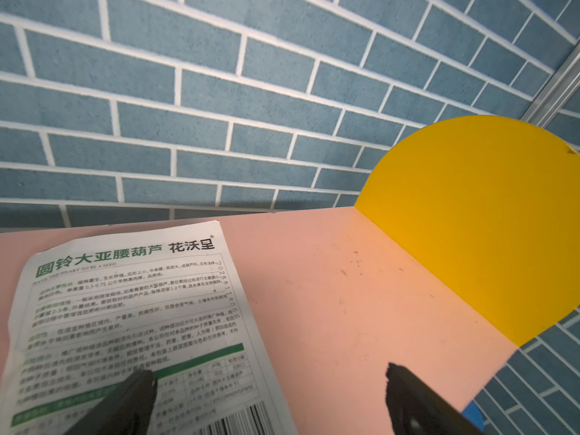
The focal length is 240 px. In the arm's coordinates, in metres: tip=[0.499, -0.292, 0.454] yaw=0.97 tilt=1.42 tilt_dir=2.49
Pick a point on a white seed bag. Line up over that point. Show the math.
White seed bag: at (132, 316)
Spot straight below the gripper: (247, 411)
Gap right in the image ≈ -0.067 m
Gap up in the image ≈ 0.036 m
Image right, in the arm's axes = (cos(yaw), sin(yaw)) = (cos(0.97), sin(0.97)) = (0.565, 0.825)
Image up, in the arm's axes = (-sin(yaw), cos(yaw)) = (-0.825, 0.565)
Move = gap right · image right + gap up · image up = -0.067 · (0.565, 0.825) + 0.036 · (-0.825, 0.565) = (-0.068, -0.035) m
Target = tip + move = (0.499, -0.292) + (-0.068, -0.035) = (0.431, -0.327) m
Distance to move = √((-0.068)² + (-0.035)²) = 0.076 m
Lined up to begin with (within 0.02 m)? 0.076 ≥ 0.02, so no
